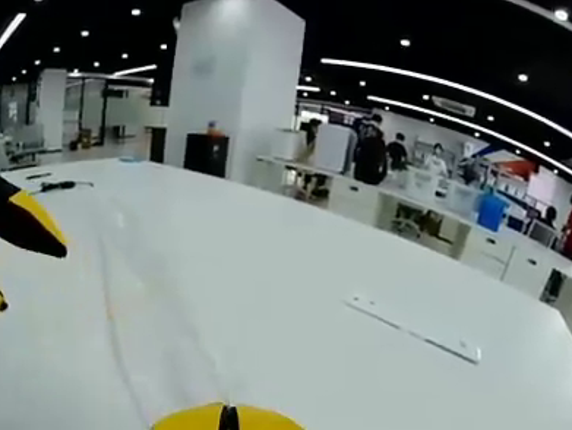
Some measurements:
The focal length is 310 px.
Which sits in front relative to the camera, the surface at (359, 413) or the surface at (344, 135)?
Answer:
That would be the surface at (359, 413).
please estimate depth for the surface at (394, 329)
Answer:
Approximately 19.3 inches.
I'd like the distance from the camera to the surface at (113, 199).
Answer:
I'd estimate 33.7 inches.
